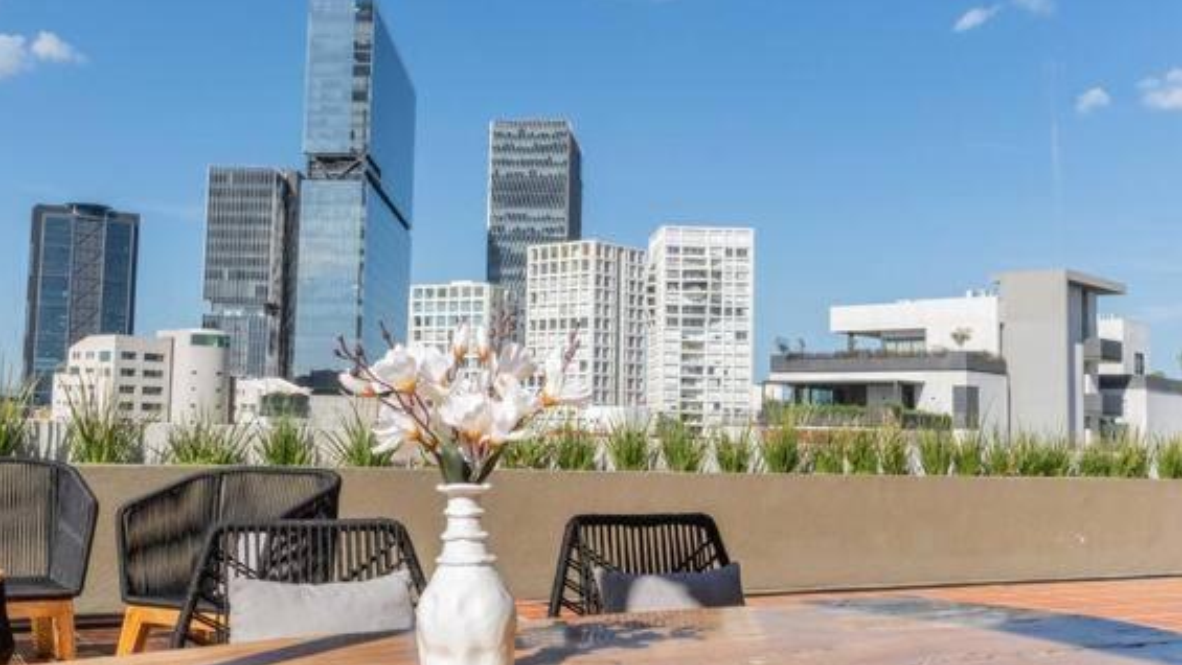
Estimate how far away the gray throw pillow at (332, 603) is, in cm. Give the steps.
Endpoints: (227, 611), (414, 603)
Physical size ≈ 32.6 cm
Size in the image = √((414 - 227)² + (611 - 603)²) = 187 px
Focal length ≈ 1250 px
Depth = focal length · physical size / size in the image = 1250 · 32.6 / 187 = 217.9 cm
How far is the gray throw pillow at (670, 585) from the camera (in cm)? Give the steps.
Endpoints: (598, 591), (742, 586)
Physical size ≈ 31.6 cm
Size in the image = √((742 - 598)² + (591 - 586)²) = 144 px
Depth = focal length · physical size / size in the image = 1250 · 31.6 / 144 = 274.3 cm
